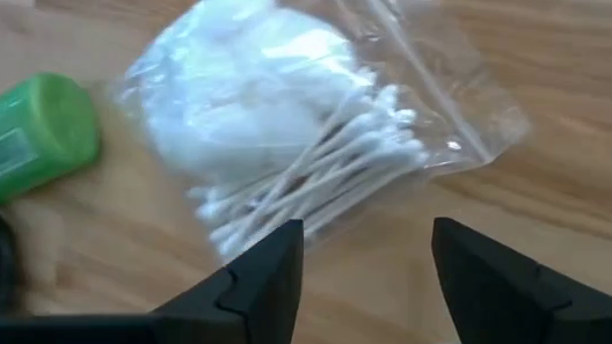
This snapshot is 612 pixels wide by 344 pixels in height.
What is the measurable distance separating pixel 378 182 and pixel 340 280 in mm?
41

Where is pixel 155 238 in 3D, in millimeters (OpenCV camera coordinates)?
(-64, 28, 168)

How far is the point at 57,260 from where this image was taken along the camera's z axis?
0.192 meters

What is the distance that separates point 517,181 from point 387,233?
0.045 meters

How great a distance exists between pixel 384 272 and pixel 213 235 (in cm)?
6.6

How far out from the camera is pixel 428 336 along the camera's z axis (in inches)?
5.03

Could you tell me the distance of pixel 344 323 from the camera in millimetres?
139

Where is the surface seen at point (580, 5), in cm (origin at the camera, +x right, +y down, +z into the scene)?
(8.0, -4.9, 10.2)

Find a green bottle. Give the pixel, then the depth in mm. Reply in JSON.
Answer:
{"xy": [19, 143], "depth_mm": 155}

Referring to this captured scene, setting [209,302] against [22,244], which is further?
[22,244]

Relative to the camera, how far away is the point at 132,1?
162mm

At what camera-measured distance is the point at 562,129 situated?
10.7 centimetres

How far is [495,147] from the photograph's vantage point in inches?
4.50

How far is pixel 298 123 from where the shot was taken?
0.419ft

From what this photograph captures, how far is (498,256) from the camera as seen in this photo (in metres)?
0.076

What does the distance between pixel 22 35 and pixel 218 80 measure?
11.8 centimetres

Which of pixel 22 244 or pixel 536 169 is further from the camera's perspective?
pixel 22 244

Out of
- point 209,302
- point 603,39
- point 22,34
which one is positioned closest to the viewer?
point 209,302
